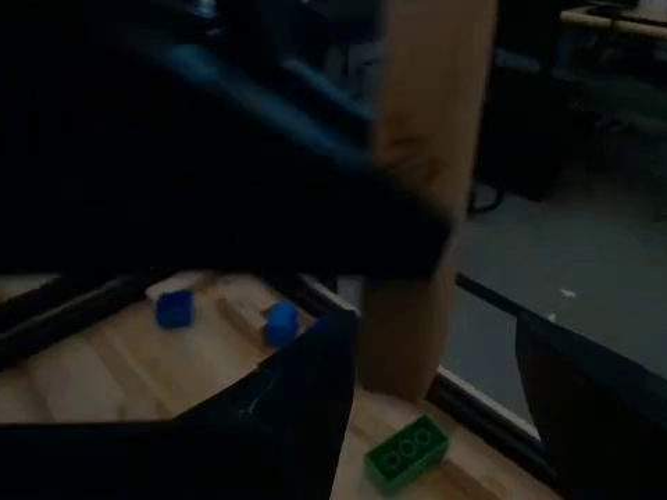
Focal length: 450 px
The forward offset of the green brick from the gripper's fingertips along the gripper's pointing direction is 19 centimetres.
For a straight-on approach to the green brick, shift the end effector 0 centimetres left and 22 centimetres down.
